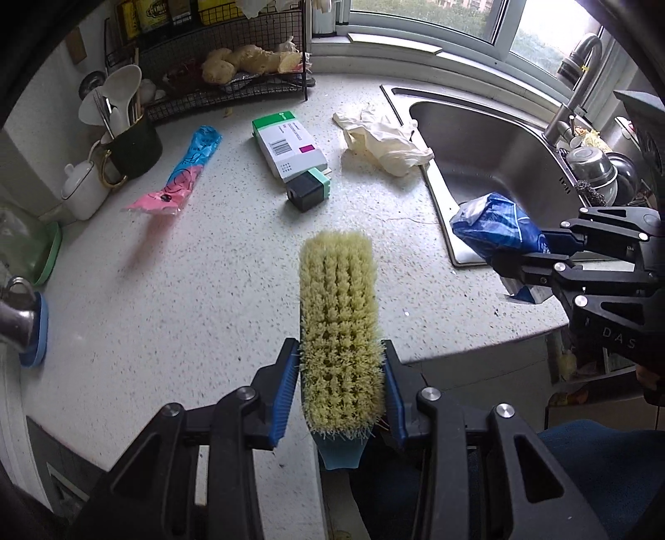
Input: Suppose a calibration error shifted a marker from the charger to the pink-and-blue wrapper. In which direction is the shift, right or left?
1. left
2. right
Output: 1
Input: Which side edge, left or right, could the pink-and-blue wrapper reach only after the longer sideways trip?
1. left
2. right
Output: 2
